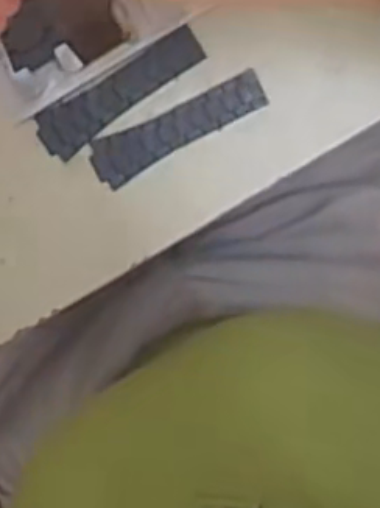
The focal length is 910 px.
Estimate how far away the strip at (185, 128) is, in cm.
42.9
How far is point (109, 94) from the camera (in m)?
0.42
